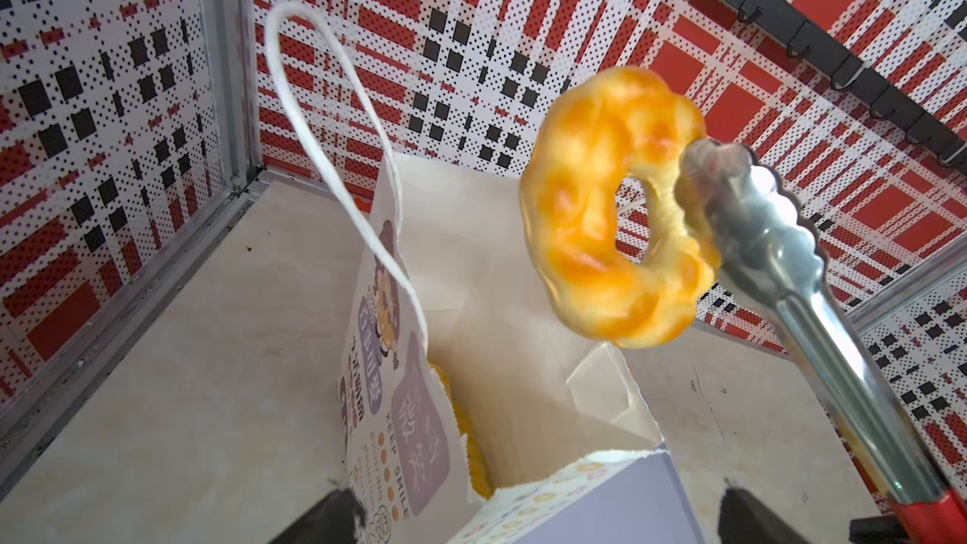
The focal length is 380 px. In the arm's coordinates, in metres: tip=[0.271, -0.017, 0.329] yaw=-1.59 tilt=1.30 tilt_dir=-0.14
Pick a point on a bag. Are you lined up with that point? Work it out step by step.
Bag: pixel (546, 392)
Where the gripper would land if lowered straight down: below the image
Gap right in the image: about 0.070 m
Gap up in the image: about 0.129 m
Image right, in the arm's axes = (cos(yaw), sin(yaw)) = (cos(-1.59), sin(-1.59)) = (-0.019, -1.000)
Image up, in the arm's axes = (-sin(yaw), cos(yaw)) = (1.000, -0.019)
Move = gap right * image right + gap up * image up = 0.070 * (-0.019, -1.000) + 0.129 * (1.000, -0.019) = (0.128, -0.072) m
New position = tip + move = (0.271, -0.017) + (0.128, -0.072) = (0.399, -0.089) m
Distance to move = sqrt(0.128^2 + (-0.072)^2) = 0.147 m
Lined up (within 0.02 m)? 0.147 >= 0.02, so no
